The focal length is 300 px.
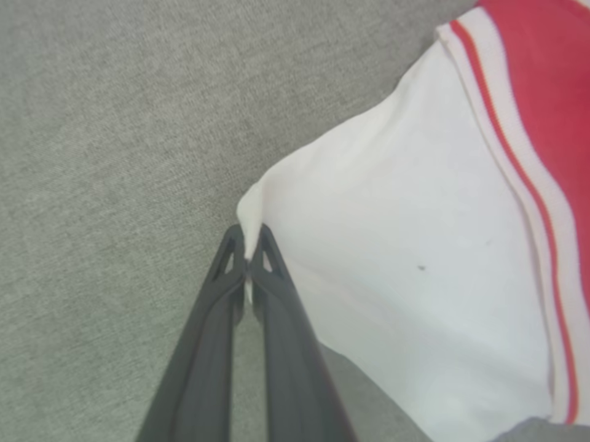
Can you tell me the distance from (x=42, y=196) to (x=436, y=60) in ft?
0.579

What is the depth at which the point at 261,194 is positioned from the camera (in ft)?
0.382

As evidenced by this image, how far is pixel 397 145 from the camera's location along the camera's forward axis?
0.122m

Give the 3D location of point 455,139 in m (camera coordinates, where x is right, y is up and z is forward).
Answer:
(0.064, 0.032, 0.124)

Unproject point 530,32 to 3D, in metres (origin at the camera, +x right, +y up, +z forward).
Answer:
(0.097, 0.078, 0.127)

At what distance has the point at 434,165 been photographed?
0.123 m

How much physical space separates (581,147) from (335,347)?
12.5 centimetres

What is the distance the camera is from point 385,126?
0.404ft

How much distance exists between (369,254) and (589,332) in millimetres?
87

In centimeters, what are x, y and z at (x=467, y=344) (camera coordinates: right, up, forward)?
(6.5, -4.7, 11.9)

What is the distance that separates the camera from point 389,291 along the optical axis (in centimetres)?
12.0

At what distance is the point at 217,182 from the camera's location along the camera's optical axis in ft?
0.395

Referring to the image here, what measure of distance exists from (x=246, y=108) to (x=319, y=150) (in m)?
0.036

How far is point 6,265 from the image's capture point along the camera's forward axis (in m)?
0.114

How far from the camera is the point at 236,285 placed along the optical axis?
7.8 cm

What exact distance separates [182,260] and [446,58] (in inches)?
5.39

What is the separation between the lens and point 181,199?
0.391 feet

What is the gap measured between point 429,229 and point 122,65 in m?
0.147
